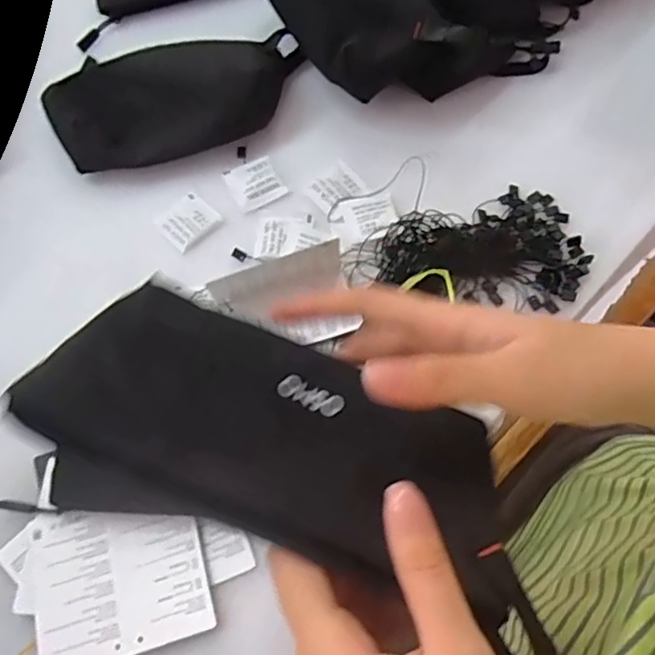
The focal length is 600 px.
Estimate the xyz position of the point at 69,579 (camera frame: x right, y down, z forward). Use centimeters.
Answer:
(-15.2, 14.8, 35.5)

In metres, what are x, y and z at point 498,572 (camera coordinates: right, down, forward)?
(0.063, 0.091, 0.223)

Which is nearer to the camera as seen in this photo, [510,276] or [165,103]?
[510,276]

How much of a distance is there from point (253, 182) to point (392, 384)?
0.932 feet

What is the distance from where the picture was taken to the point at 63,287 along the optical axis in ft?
1.449

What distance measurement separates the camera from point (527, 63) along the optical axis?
0.490 meters

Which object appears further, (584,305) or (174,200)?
(174,200)

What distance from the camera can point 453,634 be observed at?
0.191 meters

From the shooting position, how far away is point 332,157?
465 millimetres

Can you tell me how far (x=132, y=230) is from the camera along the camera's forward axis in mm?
451

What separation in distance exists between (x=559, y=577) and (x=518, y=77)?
37.3 centimetres

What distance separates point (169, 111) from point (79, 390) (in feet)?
1.042

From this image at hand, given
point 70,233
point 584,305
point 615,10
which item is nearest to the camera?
point 584,305

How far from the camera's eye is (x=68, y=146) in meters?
0.471

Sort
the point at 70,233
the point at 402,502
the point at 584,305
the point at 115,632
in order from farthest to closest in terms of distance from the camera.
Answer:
the point at 70,233
the point at 584,305
the point at 115,632
the point at 402,502

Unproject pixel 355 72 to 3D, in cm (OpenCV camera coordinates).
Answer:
(2.1, -19.3, 45.6)

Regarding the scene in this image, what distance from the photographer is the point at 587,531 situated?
344 millimetres

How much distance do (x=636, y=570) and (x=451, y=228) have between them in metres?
0.236

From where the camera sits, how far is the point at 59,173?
0.467 meters

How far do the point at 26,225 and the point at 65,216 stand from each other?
0.100 feet

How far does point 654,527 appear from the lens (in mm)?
316

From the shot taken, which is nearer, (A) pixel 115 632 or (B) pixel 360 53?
(A) pixel 115 632

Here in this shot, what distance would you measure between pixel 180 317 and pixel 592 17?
0.461m
